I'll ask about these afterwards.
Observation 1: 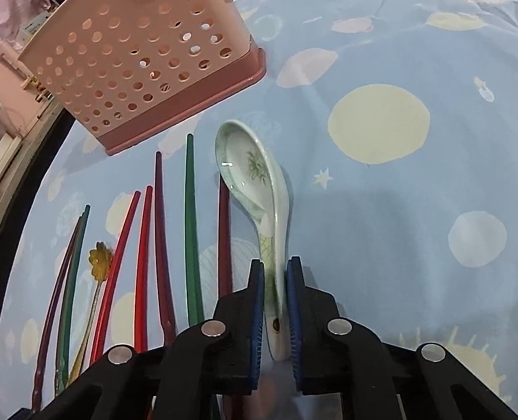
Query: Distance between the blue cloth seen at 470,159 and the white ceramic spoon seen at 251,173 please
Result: 10.9 centimeters
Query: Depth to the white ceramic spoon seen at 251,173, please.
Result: 15.8 centimeters
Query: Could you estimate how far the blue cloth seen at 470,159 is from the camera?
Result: 10.9 centimeters
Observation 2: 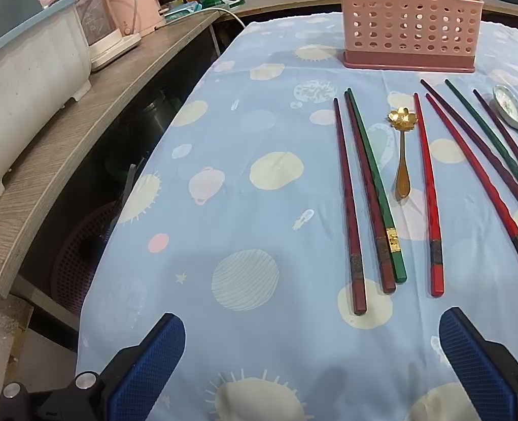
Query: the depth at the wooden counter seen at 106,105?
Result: 38.0 centimeters
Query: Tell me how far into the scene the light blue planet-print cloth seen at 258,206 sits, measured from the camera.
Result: 24.7 centimeters
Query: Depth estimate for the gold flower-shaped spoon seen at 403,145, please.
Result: 25.5 centimeters
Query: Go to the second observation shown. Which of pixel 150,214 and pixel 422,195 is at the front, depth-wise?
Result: Pixel 422,195
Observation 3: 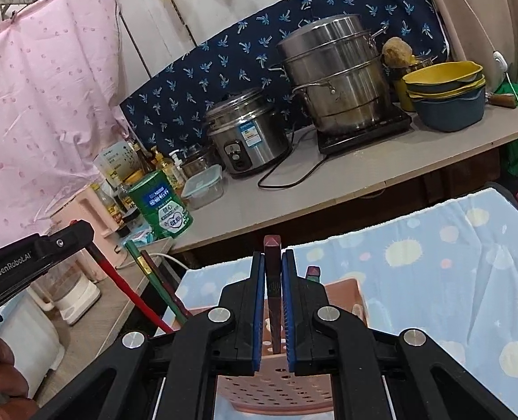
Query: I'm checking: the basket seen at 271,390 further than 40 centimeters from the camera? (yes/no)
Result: No
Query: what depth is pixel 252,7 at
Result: 95.5 centimeters
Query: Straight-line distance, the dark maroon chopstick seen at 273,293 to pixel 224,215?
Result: 65.9 centimeters
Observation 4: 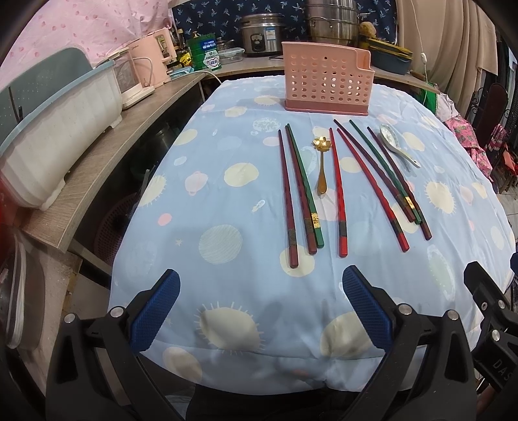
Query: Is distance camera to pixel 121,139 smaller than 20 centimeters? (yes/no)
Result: No
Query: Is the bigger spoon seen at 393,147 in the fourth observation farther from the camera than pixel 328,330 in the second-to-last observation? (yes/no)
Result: Yes
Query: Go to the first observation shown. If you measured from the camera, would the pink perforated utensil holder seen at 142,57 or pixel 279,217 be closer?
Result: Pixel 279,217
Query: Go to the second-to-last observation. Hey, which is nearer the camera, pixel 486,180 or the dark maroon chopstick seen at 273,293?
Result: The dark maroon chopstick seen at 273,293
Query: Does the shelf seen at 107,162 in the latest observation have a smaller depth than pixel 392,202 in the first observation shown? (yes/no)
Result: No
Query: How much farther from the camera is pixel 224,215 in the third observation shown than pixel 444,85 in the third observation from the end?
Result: 46.2 centimeters
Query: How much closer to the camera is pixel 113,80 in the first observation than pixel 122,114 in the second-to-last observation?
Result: 97.4 centimeters
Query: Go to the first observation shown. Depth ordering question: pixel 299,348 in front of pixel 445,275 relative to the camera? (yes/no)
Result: Yes
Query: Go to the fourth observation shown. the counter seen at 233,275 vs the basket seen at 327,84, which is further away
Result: The basket
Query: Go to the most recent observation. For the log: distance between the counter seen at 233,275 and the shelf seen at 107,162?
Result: 29.6 centimeters
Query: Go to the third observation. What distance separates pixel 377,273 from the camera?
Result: 38.1 centimeters
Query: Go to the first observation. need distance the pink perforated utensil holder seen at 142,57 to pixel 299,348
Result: 22.3 centimeters
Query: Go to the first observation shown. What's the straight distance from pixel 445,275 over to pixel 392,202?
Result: 3.9 centimeters
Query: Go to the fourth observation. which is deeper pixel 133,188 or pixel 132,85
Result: Pixel 133,188
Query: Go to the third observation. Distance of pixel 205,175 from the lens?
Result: 95.3 centimeters
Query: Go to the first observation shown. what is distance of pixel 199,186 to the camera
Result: 18.6 centimeters
